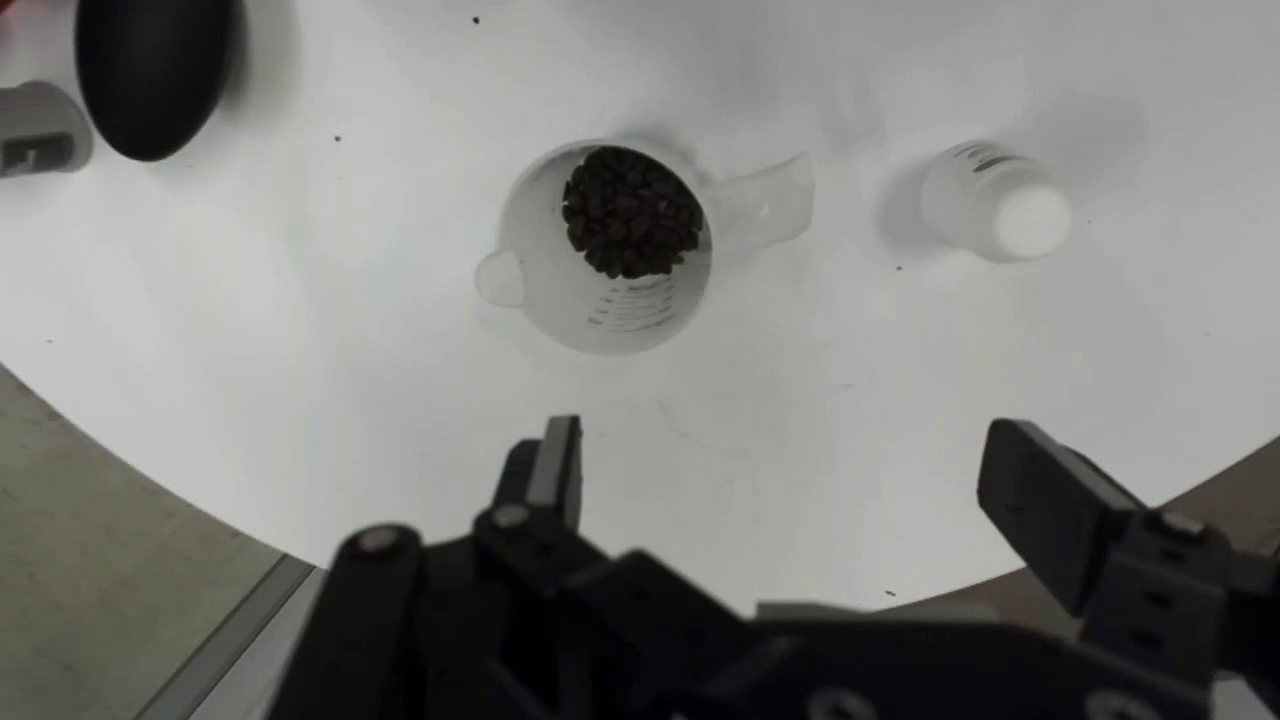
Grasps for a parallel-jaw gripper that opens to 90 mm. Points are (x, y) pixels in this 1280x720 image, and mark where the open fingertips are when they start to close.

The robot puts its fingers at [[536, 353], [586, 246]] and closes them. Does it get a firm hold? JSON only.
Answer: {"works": true}

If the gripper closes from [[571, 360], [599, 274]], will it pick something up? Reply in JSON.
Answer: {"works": true}

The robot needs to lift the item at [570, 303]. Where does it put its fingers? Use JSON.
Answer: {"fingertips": [[673, 351], [717, 150]]}

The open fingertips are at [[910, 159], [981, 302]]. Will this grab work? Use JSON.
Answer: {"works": false, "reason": "slips"}

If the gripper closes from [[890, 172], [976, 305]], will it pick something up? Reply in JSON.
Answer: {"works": false, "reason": "slips"}

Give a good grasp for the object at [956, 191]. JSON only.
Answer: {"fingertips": [[941, 265], [1041, 129]]}

